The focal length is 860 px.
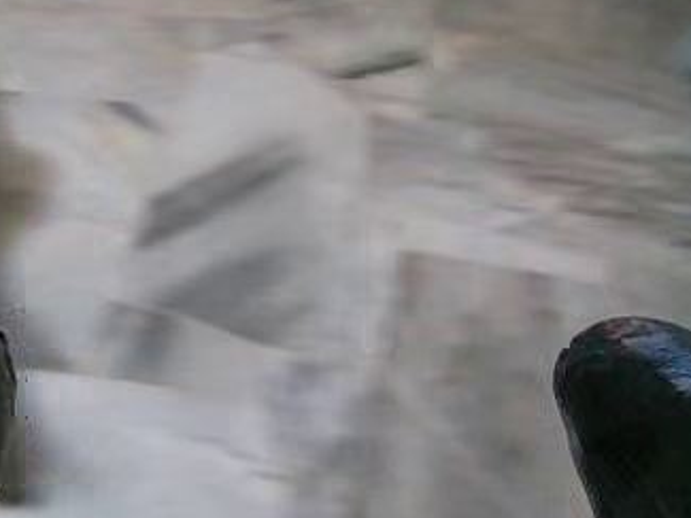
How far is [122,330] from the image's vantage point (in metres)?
1.064

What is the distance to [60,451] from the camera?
0.920 metres

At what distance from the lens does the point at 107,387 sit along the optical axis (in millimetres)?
994

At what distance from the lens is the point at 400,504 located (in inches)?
37.80

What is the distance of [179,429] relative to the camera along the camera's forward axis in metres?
0.972

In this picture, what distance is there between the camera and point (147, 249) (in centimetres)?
117.6

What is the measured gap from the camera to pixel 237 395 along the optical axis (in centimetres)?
102.4

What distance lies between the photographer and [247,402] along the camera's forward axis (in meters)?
1.019

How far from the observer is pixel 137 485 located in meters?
0.910
